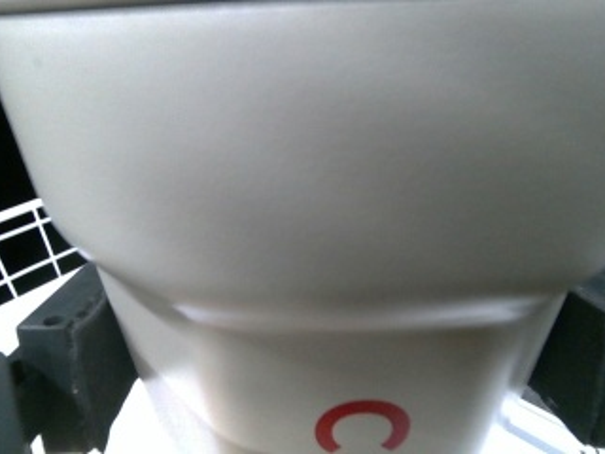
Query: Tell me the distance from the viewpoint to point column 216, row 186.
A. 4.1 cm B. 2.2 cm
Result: A. 4.1 cm
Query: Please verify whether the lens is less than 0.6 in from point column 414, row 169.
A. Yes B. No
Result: B. No
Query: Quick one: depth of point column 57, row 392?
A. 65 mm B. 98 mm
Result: A. 65 mm
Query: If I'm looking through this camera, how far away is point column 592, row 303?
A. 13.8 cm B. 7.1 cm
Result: B. 7.1 cm
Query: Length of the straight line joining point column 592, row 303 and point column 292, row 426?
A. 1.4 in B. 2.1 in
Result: B. 2.1 in
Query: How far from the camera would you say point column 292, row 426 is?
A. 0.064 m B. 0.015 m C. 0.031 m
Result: A. 0.064 m
